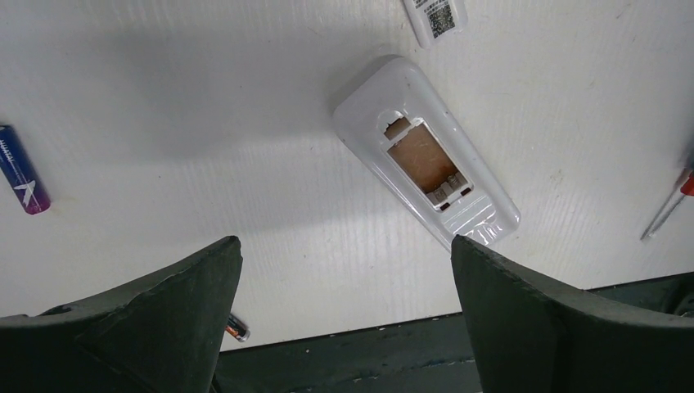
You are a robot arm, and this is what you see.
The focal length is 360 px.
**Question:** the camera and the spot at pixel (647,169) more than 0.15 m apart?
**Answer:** yep

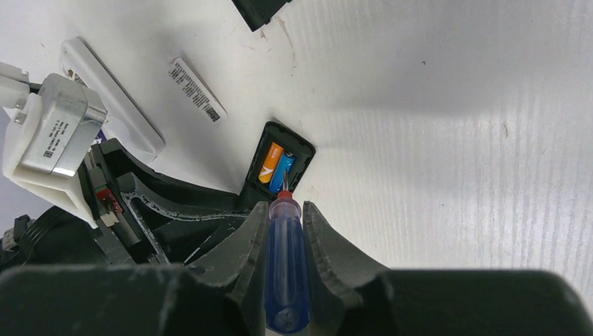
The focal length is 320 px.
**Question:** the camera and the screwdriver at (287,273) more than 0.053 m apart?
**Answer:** yep

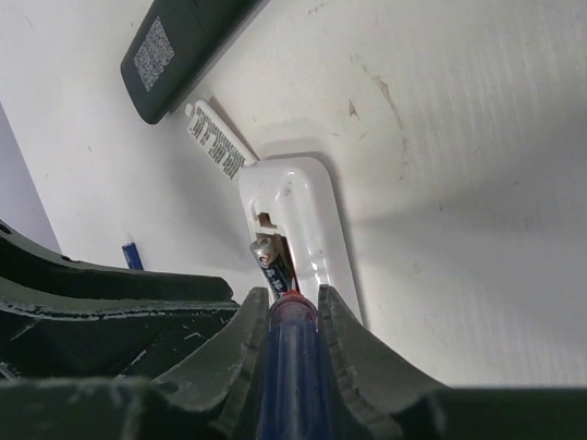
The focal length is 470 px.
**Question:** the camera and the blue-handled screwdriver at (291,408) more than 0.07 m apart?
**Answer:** yep

